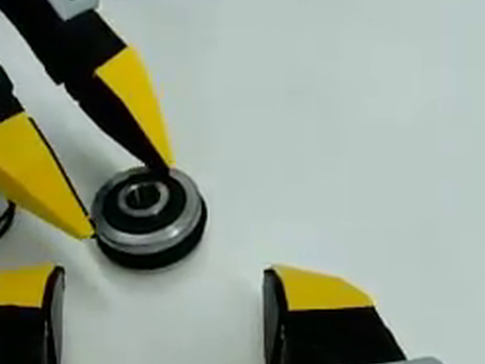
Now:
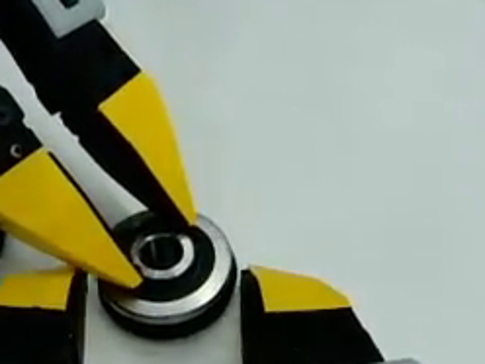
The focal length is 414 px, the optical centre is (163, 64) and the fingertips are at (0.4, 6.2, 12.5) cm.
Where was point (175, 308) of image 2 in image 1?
[153, 239]
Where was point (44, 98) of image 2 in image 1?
[51, 72]
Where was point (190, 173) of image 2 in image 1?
[170, 129]
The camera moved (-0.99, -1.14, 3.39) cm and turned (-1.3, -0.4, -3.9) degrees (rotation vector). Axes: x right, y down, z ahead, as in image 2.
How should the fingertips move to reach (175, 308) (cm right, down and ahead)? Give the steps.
Same point in image 1: (153, 239)
Lens distortion: too large to triangulate
Estimated depth ~ 9.9 cm
Right of the camera ~ 0.3 cm
Down from the camera ~ 6.7 cm
From the fingertips = (right, down, depth) - fingertips = (0.3, 6.7, 9.9) - (0.4, 6.2, 12.5) = (-0.1, 0.5, -2.6) cm
Between the fingers? maybe
